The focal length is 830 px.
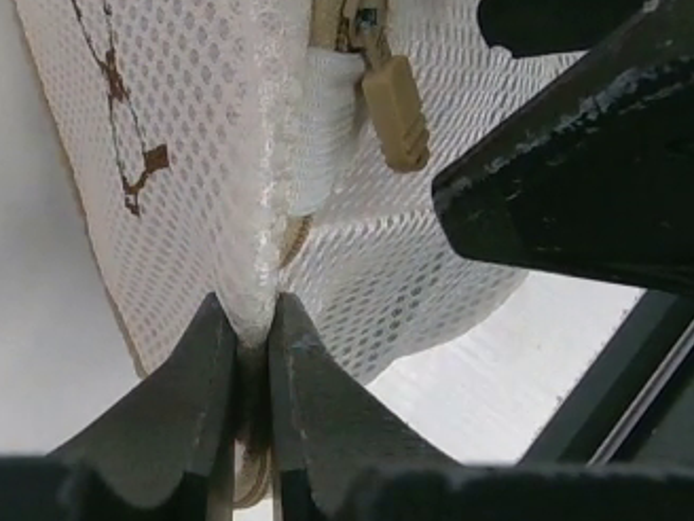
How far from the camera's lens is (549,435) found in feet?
1.144

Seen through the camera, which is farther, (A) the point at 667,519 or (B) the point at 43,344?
(B) the point at 43,344

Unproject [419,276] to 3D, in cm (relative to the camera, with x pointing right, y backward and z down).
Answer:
(1.6, -18.7, 0.3)

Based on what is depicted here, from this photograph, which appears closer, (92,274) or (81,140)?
(81,140)

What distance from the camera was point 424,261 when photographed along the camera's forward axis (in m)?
0.184

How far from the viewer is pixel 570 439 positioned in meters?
0.352

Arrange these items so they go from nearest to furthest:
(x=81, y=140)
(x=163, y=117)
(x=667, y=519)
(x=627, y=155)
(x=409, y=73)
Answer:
(x=667, y=519) → (x=627, y=155) → (x=409, y=73) → (x=163, y=117) → (x=81, y=140)

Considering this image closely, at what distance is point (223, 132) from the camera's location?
0.120 m

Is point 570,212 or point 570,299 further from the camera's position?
point 570,299

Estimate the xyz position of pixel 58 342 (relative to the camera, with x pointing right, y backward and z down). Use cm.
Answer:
(-10.4, -29.2, 2.9)

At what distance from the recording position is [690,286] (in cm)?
9.9

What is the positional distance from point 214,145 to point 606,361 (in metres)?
0.268

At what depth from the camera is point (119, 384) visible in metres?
0.299

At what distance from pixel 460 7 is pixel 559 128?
0.205ft

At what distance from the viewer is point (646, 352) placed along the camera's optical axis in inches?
14.09

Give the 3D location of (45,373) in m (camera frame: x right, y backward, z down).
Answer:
(-0.108, -0.291, 0.041)

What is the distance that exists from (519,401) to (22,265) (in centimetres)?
20.0

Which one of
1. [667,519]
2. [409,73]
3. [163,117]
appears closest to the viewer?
[667,519]

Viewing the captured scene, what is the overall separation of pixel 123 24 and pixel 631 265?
0.094 m

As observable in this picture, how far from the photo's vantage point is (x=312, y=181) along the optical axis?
0.402 ft

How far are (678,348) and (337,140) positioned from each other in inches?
11.11

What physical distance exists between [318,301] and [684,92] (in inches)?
3.82

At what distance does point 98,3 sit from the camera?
0.494 ft
